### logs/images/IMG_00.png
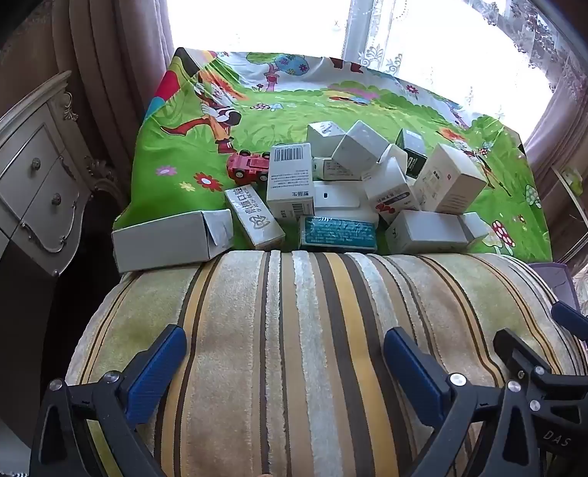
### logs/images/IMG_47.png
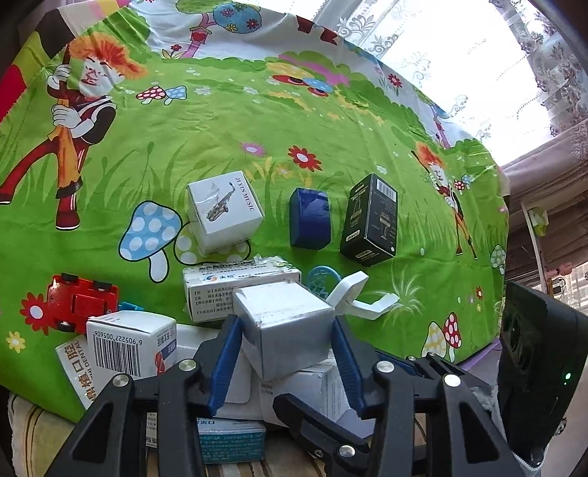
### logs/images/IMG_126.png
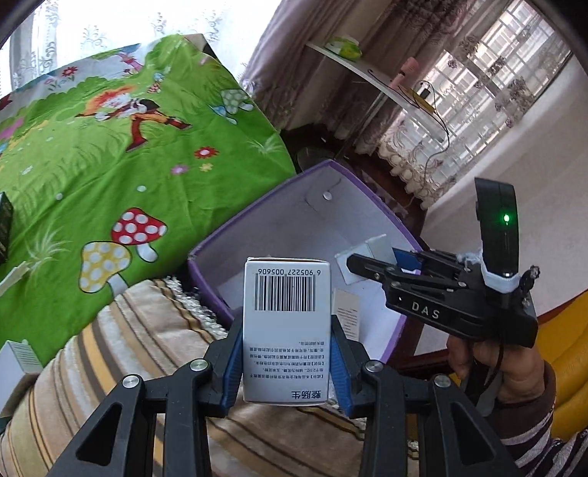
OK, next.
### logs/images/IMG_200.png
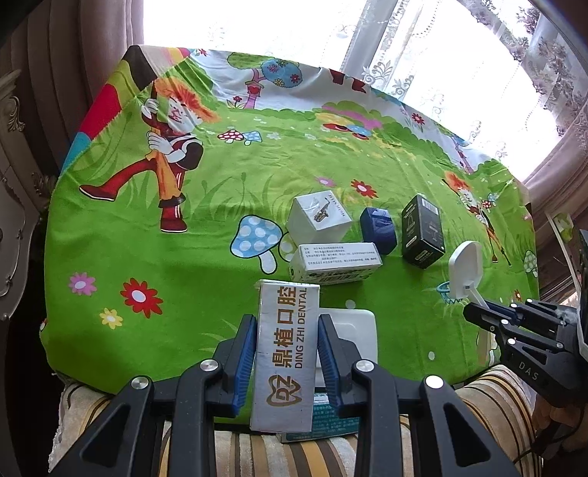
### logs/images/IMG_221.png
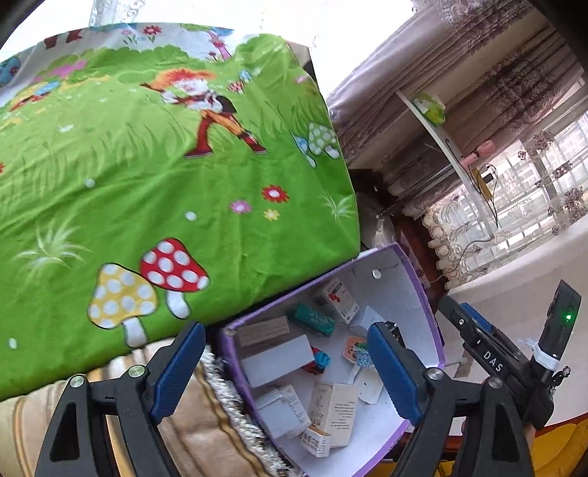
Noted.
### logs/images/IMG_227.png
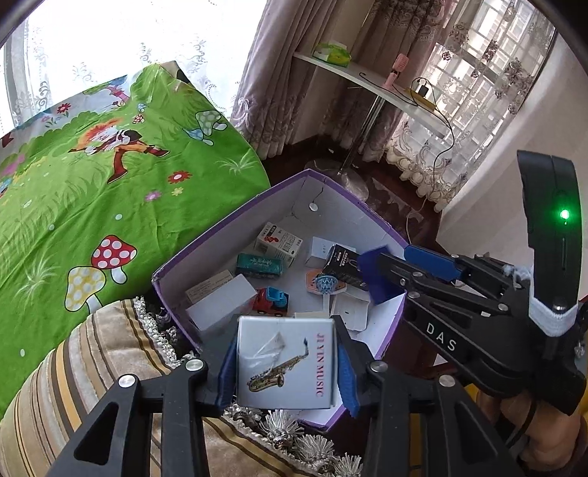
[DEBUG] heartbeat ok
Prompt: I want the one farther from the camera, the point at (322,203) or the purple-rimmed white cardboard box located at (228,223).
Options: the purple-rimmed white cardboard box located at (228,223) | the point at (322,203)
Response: the point at (322,203)

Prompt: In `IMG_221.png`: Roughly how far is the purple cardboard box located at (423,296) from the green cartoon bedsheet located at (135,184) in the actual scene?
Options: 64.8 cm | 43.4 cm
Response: 43.4 cm

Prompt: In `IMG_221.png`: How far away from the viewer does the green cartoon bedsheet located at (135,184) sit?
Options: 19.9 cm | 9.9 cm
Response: 19.9 cm

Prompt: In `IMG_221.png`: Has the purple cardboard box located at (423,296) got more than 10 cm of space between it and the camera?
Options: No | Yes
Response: Yes

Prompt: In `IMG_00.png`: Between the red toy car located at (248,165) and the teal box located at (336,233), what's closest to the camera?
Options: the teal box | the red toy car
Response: the teal box

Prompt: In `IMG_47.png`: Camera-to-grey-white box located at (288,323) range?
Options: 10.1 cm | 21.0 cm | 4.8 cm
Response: 10.1 cm

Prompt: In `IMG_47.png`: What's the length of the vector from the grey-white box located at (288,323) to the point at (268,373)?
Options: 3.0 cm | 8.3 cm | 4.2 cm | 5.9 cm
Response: 3.0 cm

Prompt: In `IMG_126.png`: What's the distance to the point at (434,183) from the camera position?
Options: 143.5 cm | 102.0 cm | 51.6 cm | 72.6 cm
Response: 143.5 cm

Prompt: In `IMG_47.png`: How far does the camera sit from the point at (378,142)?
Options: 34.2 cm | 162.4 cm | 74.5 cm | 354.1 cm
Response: 34.2 cm

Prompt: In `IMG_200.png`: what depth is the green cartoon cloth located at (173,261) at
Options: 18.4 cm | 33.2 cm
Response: 18.4 cm

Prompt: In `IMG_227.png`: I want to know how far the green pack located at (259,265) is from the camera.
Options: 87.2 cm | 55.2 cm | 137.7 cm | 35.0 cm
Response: 35.0 cm

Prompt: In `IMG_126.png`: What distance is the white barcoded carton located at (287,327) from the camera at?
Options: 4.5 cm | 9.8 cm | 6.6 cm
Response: 9.8 cm

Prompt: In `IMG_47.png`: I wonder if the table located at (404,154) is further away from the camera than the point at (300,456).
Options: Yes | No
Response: Yes

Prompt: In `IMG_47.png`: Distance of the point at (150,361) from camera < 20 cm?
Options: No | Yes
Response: Yes

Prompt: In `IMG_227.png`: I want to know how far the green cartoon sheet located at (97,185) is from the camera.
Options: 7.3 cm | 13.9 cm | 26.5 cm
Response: 26.5 cm

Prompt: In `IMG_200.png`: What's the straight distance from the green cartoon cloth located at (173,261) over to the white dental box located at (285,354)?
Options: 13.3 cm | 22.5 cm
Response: 13.3 cm

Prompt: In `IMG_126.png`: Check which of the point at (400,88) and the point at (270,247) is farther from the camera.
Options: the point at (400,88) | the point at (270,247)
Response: the point at (400,88)

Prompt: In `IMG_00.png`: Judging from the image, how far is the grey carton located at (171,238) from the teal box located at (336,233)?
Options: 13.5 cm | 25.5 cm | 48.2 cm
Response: 13.5 cm

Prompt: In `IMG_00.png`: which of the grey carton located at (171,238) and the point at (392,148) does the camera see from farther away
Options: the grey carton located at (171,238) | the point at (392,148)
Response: the point at (392,148)

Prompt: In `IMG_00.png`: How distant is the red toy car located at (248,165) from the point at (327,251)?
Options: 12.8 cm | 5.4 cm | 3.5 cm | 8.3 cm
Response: 12.8 cm

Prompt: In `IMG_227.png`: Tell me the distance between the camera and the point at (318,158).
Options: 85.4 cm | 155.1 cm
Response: 155.1 cm

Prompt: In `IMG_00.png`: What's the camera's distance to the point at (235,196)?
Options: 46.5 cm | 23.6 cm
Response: 23.6 cm

